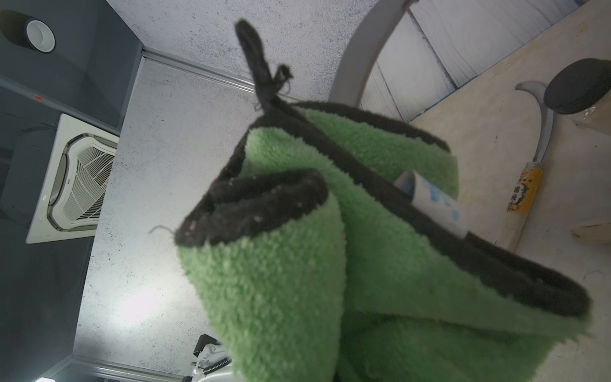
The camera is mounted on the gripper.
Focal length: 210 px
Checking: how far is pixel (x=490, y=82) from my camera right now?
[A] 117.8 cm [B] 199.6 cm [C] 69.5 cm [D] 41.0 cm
D
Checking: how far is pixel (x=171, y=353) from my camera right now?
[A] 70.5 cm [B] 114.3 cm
A
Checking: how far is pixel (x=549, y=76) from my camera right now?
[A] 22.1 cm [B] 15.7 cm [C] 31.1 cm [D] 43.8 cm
C
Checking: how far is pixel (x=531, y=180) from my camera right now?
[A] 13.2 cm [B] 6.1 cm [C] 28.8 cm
C
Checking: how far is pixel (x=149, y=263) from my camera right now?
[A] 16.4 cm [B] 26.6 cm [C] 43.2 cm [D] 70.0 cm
D
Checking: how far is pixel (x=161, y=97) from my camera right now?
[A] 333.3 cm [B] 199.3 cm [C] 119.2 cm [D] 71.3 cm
D
